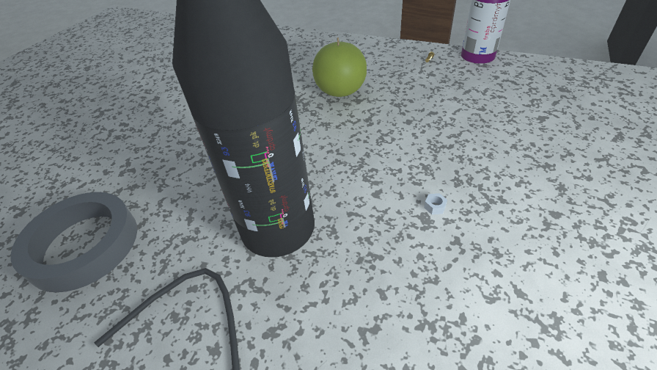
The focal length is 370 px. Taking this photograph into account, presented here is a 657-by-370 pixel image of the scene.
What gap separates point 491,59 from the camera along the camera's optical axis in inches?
22.69

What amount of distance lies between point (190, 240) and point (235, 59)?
22.0 centimetres

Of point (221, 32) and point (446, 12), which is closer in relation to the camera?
point (221, 32)

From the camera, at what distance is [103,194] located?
396 mm

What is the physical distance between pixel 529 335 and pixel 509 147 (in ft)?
0.75

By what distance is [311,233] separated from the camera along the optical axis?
36.7 cm

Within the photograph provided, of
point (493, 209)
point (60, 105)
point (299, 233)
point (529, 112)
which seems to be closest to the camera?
point (299, 233)

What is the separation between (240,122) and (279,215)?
0.10 metres

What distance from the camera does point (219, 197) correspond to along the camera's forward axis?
414 mm

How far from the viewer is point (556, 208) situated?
37.0 centimetres

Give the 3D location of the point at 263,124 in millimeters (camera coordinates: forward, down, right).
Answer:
(250, -41, -43)

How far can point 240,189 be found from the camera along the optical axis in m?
0.29

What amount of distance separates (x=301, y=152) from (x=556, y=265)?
0.24m

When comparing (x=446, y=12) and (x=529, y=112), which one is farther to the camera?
(x=446, y=12)

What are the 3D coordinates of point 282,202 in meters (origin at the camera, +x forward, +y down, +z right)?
(0.306, 0.014, -0.038)

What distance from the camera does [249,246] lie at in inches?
13.90

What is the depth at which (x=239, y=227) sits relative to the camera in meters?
0.34

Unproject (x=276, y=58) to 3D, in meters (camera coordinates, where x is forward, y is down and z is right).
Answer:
(0.233, -0.079, -0.033)

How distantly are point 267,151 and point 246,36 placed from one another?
0.260ft

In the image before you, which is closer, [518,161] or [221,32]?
[221,32]

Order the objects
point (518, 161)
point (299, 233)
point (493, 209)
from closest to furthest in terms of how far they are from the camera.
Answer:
point (299, 233) → point (493, 209) → point (518, 161)

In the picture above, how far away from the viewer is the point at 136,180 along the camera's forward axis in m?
0.44

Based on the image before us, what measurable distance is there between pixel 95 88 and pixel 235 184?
47.2cm
